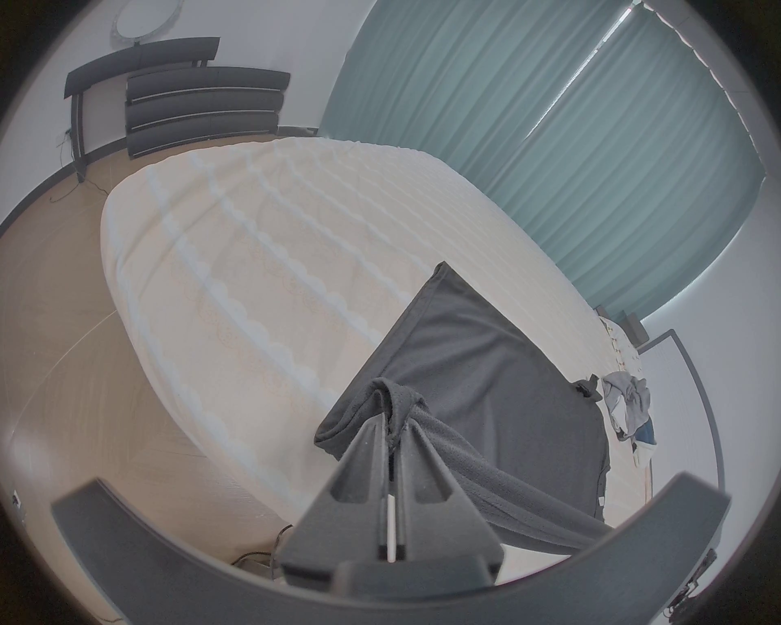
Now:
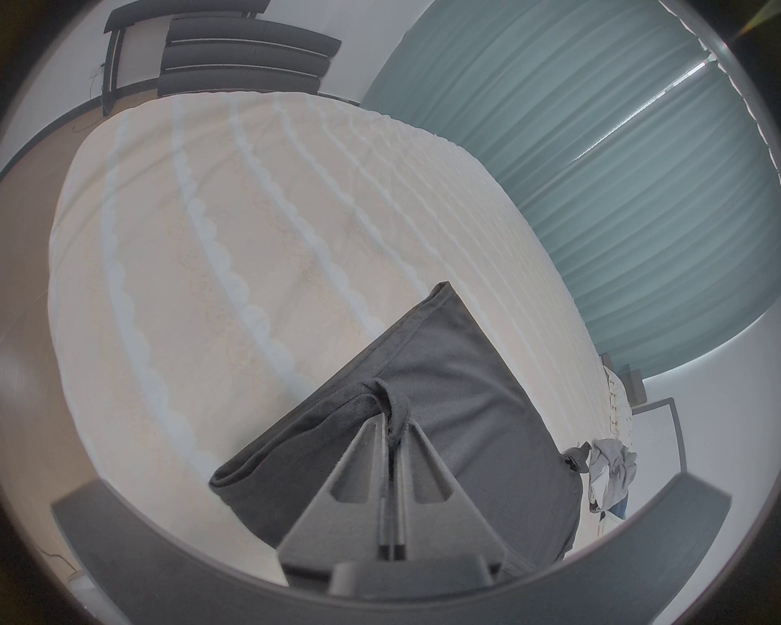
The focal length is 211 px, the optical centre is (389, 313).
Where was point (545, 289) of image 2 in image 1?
[524, 258]
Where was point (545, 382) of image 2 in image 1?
[539, 327]
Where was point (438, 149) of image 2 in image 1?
[405, 160]
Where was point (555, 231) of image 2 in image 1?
[523, 206]
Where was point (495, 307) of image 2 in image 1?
[483, 276]
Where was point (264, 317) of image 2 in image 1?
[340, 298]
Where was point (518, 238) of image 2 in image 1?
[490, 220]
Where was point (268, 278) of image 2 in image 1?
[333, 276]
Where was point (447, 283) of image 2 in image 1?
[444, 262]
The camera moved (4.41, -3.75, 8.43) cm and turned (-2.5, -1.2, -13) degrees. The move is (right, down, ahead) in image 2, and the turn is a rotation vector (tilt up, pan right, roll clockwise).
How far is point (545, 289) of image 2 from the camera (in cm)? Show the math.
Same point in image 1: (524, 258)
Lens distortion: too large to triangulate
Estimated depth ~ 57.9 cm
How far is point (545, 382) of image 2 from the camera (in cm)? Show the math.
Same point in image 1: (539, 327)
Lens distortion: too large to triangulate
Estimated depth ~ 33.0 cm
